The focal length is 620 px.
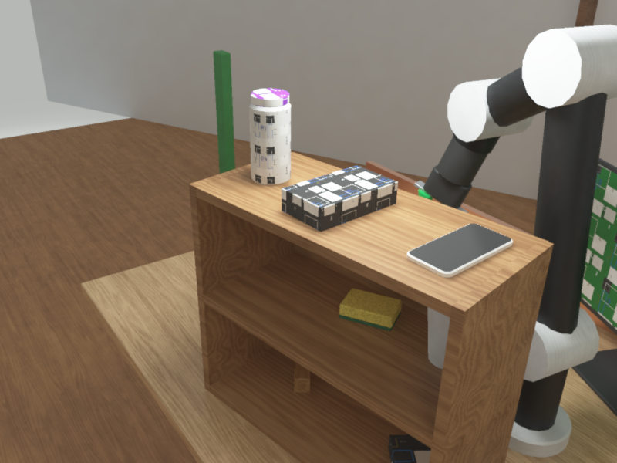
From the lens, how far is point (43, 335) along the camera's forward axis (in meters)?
2.513

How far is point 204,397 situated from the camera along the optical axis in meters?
1.175

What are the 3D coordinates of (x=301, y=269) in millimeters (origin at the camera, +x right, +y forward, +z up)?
(-12, 1171, -72)

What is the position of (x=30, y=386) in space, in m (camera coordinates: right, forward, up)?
(-1.008, 2.243, -0.561)

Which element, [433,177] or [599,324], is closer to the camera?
[433,177]

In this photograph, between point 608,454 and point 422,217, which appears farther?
point 608,454

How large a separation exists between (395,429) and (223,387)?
0.331m

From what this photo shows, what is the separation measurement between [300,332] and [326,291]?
0.436 ft

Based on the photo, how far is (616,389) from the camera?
1201mm

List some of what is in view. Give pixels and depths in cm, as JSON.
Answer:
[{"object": "box", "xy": [338, 197], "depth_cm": 87.7}, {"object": "phone", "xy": [459, 250], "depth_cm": 80.2}, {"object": "sponge", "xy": [370, 309], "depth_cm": 100.8}, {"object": "jar", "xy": [270, 136], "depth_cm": 95.9}]

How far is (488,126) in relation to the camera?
3.511 ft

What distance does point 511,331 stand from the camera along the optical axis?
2.728ft

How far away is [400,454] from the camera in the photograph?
3.276ft

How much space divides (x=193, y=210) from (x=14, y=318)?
1954mm

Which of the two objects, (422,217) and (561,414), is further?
(561,414)

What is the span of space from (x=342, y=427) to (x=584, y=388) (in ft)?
1.639

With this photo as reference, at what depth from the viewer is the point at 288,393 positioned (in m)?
1.166

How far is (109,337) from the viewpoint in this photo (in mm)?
2507
